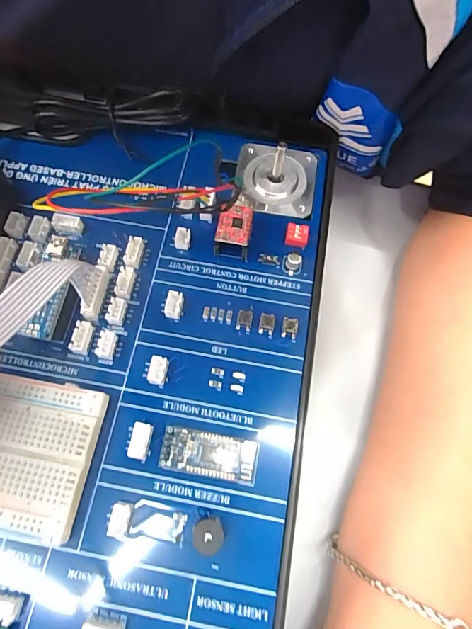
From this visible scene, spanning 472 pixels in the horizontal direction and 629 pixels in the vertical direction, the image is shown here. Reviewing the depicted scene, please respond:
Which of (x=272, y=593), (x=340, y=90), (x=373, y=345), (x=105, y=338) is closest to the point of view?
(x=272, y=593)

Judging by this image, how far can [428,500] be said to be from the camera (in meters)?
0.146

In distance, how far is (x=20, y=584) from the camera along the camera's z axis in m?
0.143

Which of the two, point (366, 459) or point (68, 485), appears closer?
point (68, 485)

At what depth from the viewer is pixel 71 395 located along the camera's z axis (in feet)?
0.523

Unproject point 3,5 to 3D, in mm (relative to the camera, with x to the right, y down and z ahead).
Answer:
(-107, -143, 178)

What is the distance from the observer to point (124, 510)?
0.492 ft

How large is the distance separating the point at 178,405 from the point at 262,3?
0.168 meters

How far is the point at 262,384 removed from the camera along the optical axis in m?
0.174

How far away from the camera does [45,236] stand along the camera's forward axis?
19.2cm

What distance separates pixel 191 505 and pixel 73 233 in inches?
5.36

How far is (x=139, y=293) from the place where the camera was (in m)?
0.186

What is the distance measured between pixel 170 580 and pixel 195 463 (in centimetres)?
4.1

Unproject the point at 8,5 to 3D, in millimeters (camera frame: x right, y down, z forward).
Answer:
(-105, -142, 178)

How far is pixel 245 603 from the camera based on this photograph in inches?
5.72

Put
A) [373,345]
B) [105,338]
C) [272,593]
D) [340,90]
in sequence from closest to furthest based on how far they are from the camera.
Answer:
1. [272,593]
2. [105,338]
3. [340,90]
4. [373,345]

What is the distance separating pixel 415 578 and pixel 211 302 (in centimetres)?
12.7

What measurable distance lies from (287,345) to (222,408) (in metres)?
0.041

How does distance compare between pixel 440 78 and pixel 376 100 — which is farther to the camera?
pixel 376 100

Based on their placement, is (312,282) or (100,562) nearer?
(100,562)

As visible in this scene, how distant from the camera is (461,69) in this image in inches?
6.25

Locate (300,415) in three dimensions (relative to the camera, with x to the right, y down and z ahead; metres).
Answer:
(0.027, 0.042, 0.169)
